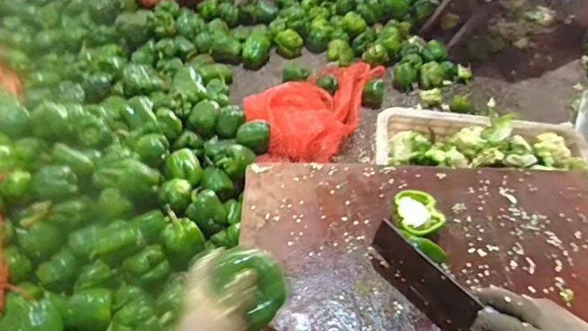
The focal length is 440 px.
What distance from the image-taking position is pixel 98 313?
0.72 metres

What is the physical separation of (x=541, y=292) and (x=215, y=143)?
745 millimetres

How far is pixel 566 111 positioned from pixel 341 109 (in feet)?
2.33

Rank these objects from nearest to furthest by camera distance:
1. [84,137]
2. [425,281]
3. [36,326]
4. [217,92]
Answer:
[425,281], [36,326], [84,137], [217,92]

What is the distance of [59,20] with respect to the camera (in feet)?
4.47

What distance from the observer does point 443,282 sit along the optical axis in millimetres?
490

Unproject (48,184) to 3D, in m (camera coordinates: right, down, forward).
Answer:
(-0.449, 0.038, 0.818)

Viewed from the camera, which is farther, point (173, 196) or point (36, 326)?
point (173, 196)

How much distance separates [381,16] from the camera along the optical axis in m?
1.50

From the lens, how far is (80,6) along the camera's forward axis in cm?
139.1

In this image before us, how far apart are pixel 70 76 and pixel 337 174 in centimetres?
85.7

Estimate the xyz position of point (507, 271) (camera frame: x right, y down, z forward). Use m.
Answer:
(0.283, 0.141, 0.567)

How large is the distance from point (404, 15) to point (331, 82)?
40.2cm

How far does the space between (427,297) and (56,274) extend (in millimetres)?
635

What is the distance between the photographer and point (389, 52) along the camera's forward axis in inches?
57.21

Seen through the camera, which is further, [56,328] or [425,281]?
[56,328]

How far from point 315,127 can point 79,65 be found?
69.1 cm

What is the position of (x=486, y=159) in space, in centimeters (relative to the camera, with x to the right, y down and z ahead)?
(32.0, -0.8, 73.0)

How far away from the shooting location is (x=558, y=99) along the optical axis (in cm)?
137.0

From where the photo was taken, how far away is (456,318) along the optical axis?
509mm

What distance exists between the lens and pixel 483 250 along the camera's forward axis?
0.59 meters

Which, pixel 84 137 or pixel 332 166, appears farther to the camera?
pixel 84 137

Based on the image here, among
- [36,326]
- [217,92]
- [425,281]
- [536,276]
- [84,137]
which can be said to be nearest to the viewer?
[425,281]
